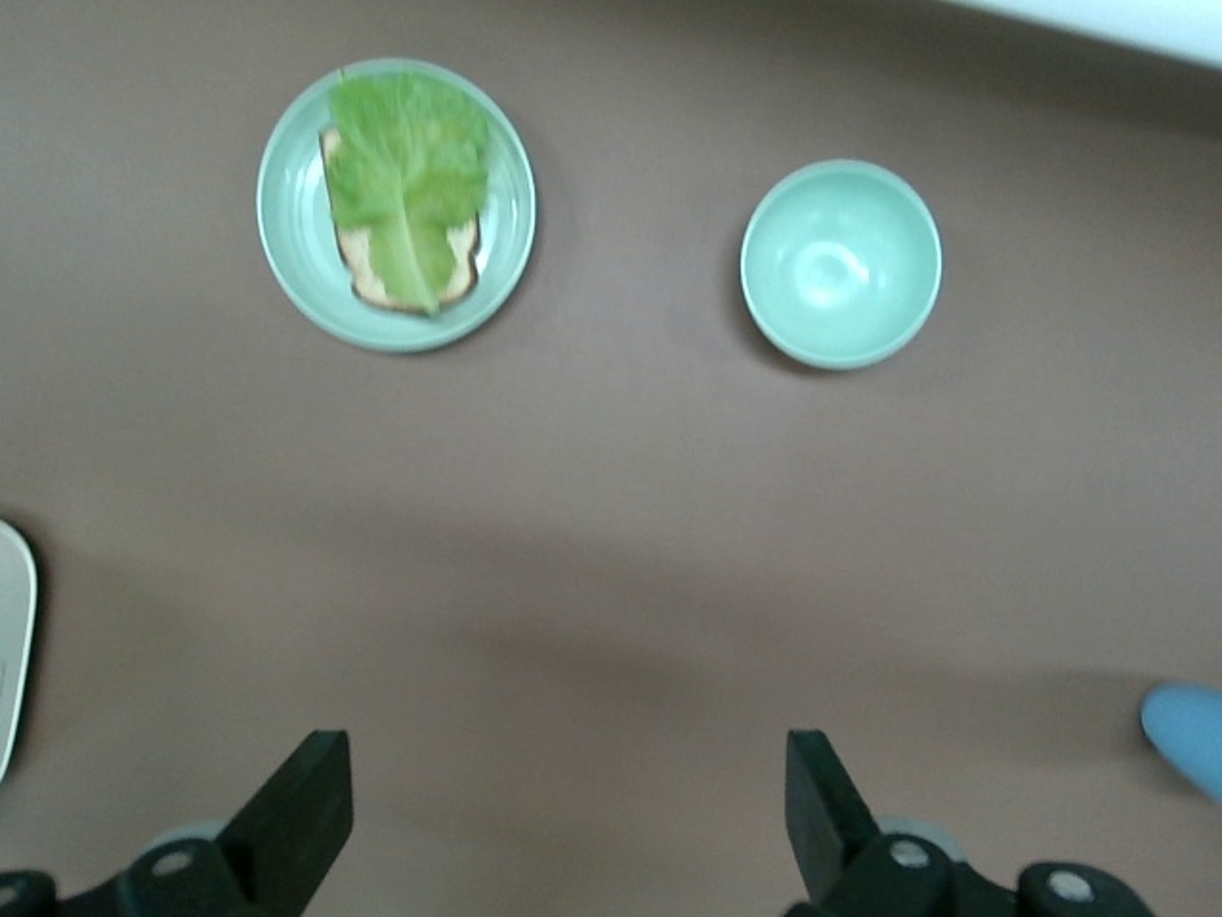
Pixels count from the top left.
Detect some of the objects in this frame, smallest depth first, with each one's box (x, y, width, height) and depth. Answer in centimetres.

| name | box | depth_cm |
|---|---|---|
| green lettuce leaf | [327, 73, 162, 240] | 51.2 |
| bread slice | [321, 128, 160, 185] | 52.8 |
| mint green plate | [741, 160, 200, 211] | 53.5 |
| mint green plate | [256, 59, 281, 293] | 53.5 |

